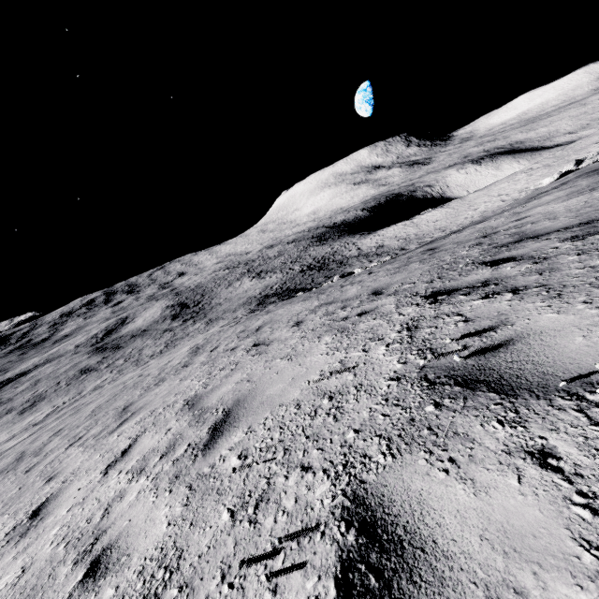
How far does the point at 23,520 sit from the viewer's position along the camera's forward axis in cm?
373

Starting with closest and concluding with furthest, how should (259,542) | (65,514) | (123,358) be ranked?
(259,542), (65,514), (123,358)

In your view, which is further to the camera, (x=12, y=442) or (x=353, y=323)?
(x=12, y=442)

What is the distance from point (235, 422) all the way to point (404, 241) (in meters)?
45.8

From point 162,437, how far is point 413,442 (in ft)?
11.6

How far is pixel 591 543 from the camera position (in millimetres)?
863

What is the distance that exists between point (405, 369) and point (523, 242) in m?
3.63

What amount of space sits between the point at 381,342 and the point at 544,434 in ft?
6.59

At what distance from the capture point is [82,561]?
7.16ft

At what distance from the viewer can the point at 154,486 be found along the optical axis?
2.71 metres

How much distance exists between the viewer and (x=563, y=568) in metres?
0.84

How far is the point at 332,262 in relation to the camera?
5244 cm

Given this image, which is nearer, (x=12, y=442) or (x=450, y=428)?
(x=450, y=428)

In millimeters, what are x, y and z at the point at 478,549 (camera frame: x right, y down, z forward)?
(591, 825, 987)

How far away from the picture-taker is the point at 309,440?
2.11m

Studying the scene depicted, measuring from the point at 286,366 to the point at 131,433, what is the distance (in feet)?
9.88

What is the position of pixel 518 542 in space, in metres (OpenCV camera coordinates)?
(0.70, 0.77, 0.95)

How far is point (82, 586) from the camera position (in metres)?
1.89

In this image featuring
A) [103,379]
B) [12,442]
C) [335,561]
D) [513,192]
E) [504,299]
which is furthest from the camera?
[513,192]

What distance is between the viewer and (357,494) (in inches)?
57.0

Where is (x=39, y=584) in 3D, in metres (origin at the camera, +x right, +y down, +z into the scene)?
(-1.92, 2.11, 2.22)

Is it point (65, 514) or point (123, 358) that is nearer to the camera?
point (65, 514)

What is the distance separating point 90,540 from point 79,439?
5.88 meters
